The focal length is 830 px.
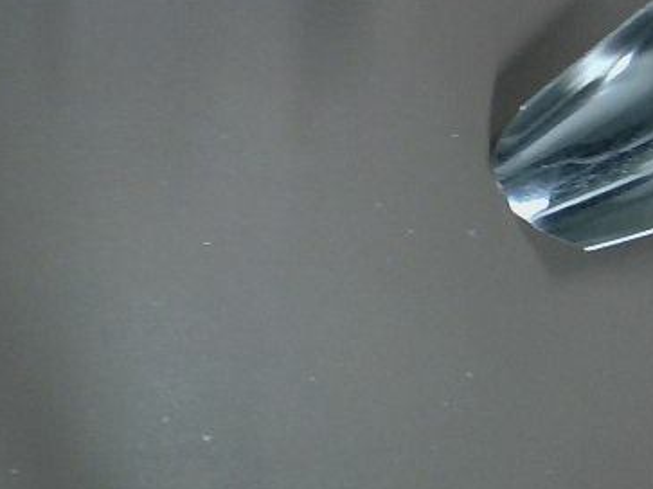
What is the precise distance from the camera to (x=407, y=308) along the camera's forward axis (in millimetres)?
366

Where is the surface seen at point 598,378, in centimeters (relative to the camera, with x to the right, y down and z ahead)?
(12.2, 6.0, 39.3)

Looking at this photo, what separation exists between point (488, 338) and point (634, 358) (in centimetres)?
7.1

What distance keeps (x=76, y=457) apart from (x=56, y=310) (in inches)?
2.48

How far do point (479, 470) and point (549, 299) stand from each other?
8.3 cm

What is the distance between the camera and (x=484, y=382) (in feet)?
1.246

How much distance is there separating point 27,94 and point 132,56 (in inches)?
1.72

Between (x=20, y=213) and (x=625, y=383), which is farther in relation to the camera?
(x=625, y=383)

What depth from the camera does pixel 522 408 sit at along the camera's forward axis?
38.6cm

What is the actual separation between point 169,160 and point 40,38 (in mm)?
70

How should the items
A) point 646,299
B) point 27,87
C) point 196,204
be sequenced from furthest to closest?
1. point 646,299
2. point 196,204
3. point 27,87

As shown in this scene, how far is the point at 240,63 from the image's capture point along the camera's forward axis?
1.097ft

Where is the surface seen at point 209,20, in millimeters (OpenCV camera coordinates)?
(-47, -90, 329)

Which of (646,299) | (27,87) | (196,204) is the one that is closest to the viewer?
(27,87)

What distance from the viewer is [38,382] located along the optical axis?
333 millimetres

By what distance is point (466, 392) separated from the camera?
1.242 ft

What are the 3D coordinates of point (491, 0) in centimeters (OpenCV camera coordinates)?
(7.0, -10.3, 35.6)

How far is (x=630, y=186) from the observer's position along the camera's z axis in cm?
36.8

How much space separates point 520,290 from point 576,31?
115 mm

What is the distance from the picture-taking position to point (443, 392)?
37.6 centimetres

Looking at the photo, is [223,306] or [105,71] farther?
[223,306]

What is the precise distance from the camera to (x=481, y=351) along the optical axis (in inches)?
14.86

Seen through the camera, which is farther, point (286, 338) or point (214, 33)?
point (286, 338)
